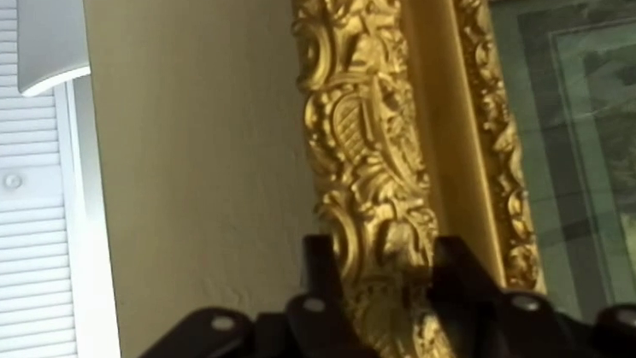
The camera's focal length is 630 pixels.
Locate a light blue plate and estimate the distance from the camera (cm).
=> No light blue plate in view, so I can't say.
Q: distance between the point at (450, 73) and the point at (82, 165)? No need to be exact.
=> 160 centimetres.
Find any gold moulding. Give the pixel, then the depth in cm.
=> (361, 99), 17 centimetres
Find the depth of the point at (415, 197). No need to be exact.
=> 17 centimetres.
